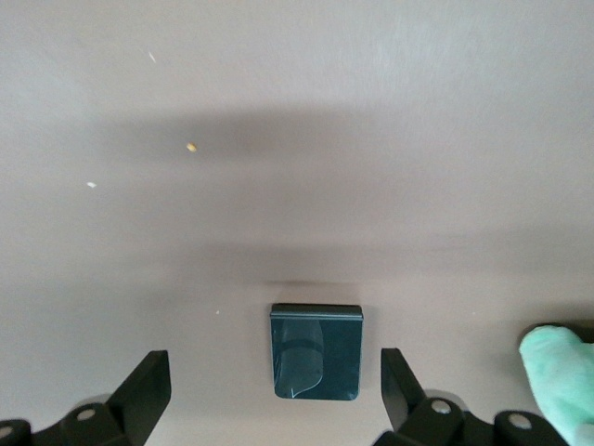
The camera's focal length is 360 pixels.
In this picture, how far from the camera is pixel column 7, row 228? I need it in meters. 0.286
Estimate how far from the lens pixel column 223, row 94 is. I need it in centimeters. 23.9
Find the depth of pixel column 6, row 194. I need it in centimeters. 27.6
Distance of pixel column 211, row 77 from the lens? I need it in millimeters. 236
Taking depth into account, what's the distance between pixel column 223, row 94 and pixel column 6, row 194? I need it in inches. 7.5
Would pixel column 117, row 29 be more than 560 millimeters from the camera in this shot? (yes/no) No.
